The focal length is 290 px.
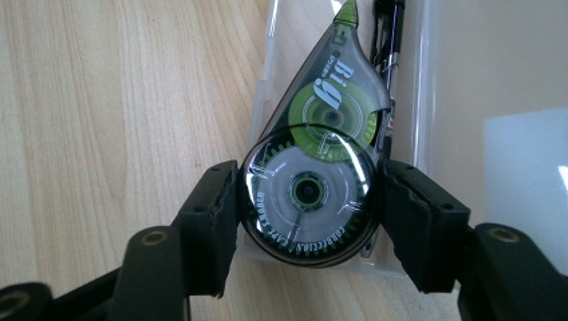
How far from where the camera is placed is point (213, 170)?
0.092 metres

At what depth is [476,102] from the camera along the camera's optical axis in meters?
0.151

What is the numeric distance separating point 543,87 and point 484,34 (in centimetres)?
4.2

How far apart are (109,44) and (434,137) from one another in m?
0.172

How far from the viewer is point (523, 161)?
146 mm

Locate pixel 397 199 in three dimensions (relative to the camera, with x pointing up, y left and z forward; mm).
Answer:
(-11, -33, 84)

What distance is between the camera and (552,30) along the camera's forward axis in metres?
0.161

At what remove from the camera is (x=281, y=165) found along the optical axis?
0.298ft

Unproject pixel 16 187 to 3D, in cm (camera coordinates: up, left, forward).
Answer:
(-1.3, 12.2, 13.2)

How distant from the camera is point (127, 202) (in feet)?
0.438

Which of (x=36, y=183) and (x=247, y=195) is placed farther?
(x=36, y=183)

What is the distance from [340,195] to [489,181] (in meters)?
0.100

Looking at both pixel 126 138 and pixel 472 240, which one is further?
pixel 126 138

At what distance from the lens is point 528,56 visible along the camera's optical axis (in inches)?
6.18

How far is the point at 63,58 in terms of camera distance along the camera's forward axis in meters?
0.145

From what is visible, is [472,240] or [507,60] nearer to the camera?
[472,240]

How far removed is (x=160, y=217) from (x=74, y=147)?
0.176ft
